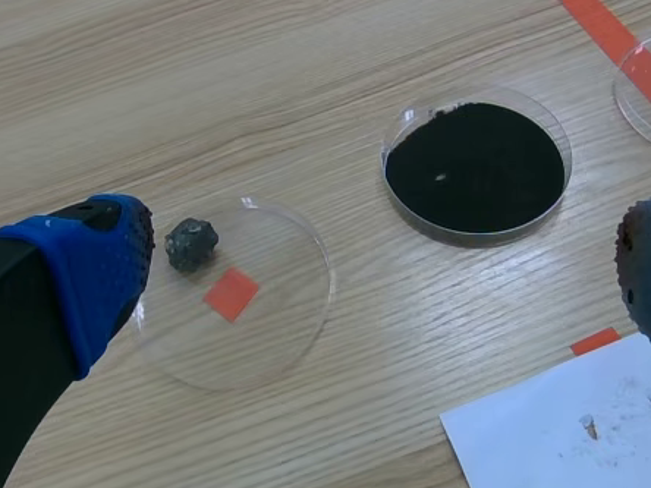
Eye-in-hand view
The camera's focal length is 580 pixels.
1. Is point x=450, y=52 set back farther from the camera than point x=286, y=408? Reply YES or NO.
YES.
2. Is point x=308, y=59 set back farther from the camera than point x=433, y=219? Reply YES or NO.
YES.
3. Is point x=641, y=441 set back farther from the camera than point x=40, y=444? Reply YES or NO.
NO.
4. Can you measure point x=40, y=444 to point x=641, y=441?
23.6cm.
